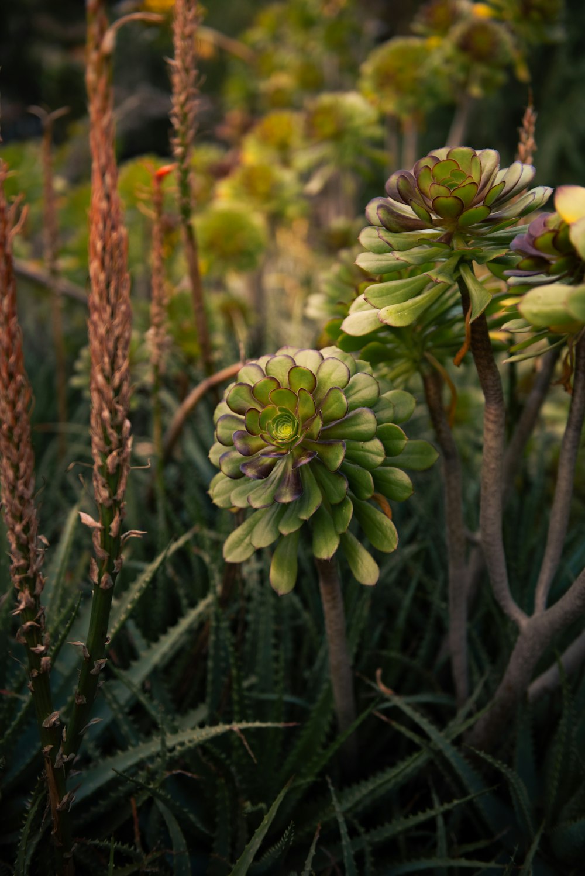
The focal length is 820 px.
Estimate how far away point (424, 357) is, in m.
0.627
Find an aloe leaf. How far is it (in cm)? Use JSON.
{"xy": [151, 751], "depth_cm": 62.5}
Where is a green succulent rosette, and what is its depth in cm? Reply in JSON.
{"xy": [313, 459], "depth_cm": 56.9}
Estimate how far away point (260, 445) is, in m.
0.552
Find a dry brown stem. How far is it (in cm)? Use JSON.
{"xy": [51, 265], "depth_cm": 101.7}
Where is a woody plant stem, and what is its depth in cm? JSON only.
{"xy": [451, 534], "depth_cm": 65.8}
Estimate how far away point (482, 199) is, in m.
0.514
